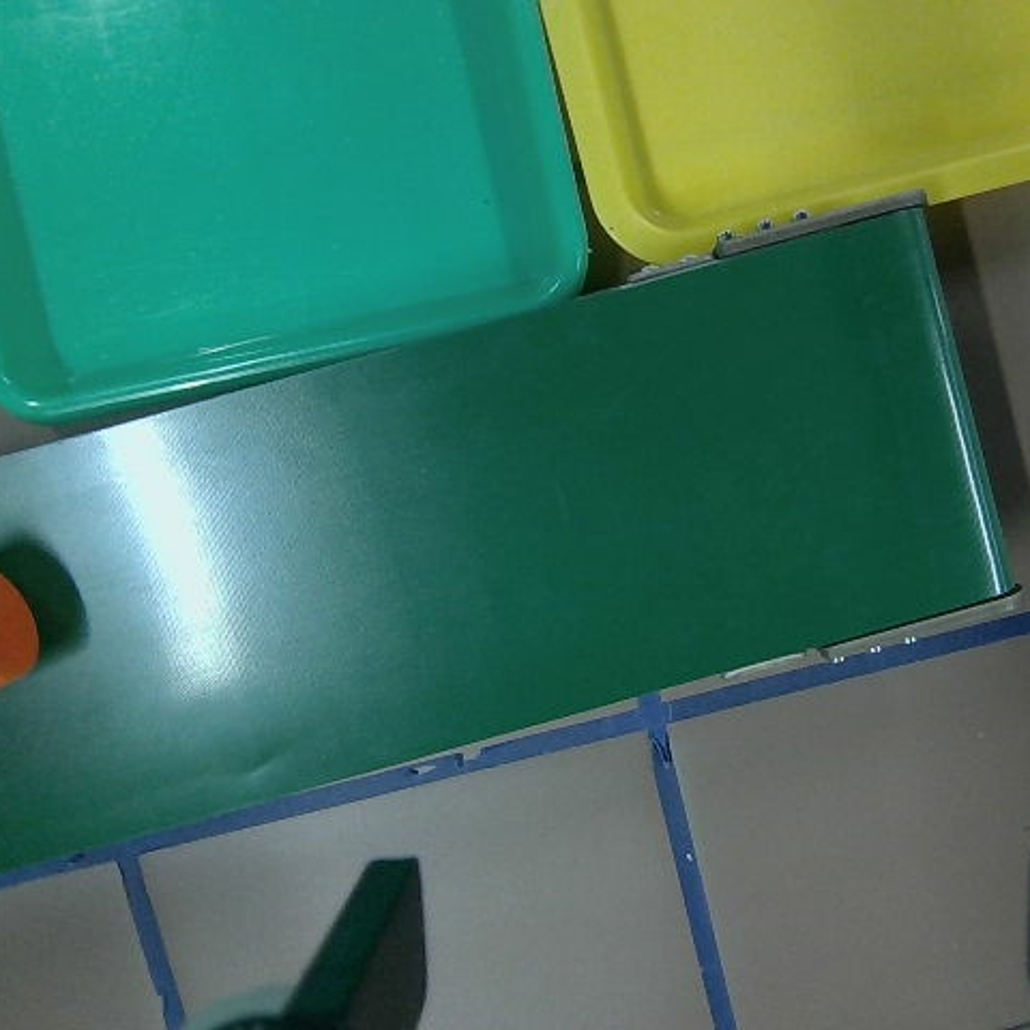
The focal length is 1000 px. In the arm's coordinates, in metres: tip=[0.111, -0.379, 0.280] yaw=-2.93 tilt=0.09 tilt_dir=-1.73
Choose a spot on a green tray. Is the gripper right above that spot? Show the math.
Green tray: at (215, 192)
Spot straight below the gripper: (662, 654)
Gap right in the image ≈ -0.182 m
Gap up in the image ≈ 0.191 m
Image right, in the arm's axes = (cos(yaw), sin(yaw)) = (cos(-2.93), sin(-2.93)) = (-0.978, -0.210)
Image up, in the arm's axes = (-sin(yaw), cos(yaw)) = (0.210, -0.978)
Move = gap right × image right + gap up × image up = -0.182 × (-0.978, -0.210) + 0.191 × (0.210, -0.978) = (0.218, -0.149) m
New position = tip + move = (0.111, -0.379) + (0.218, -0.149) = (0.329, -0.528) m
Length of the move = √(0.218² + (-0.149)²) = 0.264 m
Lined up (within 0.02 m)? 0.264 ≥ 0.02, so no
